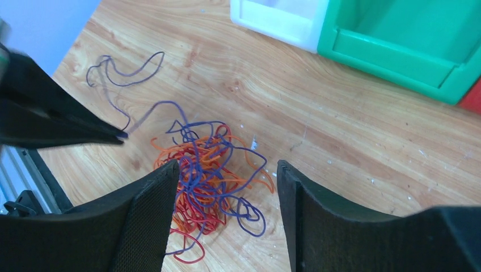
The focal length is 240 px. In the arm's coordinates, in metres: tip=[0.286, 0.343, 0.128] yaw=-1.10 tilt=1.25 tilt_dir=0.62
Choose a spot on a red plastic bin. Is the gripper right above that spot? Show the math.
Red plastic bin: at (469, 103)
Going straight down, the gripper lands at: (278, 189)
Gap right in the picture ≈ 0.156 m
Gap up in the picture ≈ 0.050 m
Picture right, in the arm's axes = (cos(yaw), sin(yaw)) = (cos(-1.10), sin(-1.10)) = (0.454, -0.891)
Picture up, in the arm's axes = (-sin(yaw), cos(yaw)) = (0.891, 0.454)
Move = gap right · picture right + gap up · picture up = 0.156 · (0.454, -0.891) + 0.050 · (0.891, 0.454) = (0.115, -0.116) m
Target = tip + move = (0.286, 0.343) + (0.115, -0.116) = (0.401, 0.227) m
Length of the move = √(0.115² + (-0.116)²) = 0.163 m
Lined up (within 0.02 m)? 0.163 ≥ 0.02, so no
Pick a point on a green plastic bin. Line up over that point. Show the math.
Green plastic bin: at (408, 41)
Going straight down, the gripper lands at: (278, 189)
Gap right in the picture ≈ 0.139 m
Gap up in the picture ≈ 0.134 m
Picture right, in the arm's axes = (cos(yaw), sin(yaw)) = (cos(-1.10), sin(-1.10)) = (0.454, -0.891)
Picture up, in the arm's axes = (-sin(yaw), cos(yaw)) = (0.891, 0.454)
Move = gap right · picture right + gap up · picture up = 0.139 · (0.454, -0.891) + 0.134 · (0.891, 0.454) = (0.183, -0.063) m
Target = tip + move = (0.286, 0.343) + (0.183, -0.063) = (0.469, 0.280) m
Length of the move = √(0.183² + (-0.063)²) = 0.194 m
Lined up already (within 0.02 m)? 0.194 ≥ 0.02, so no
